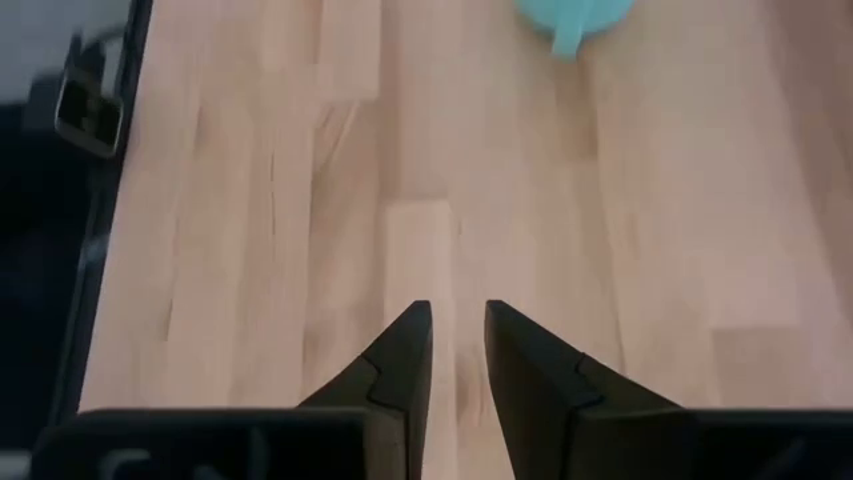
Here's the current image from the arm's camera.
**Question:** Horizontally speaking, is the cyan mug at column 569, row 19 right of the tool tip?
(A) Yes (B) No
**Answer:** A

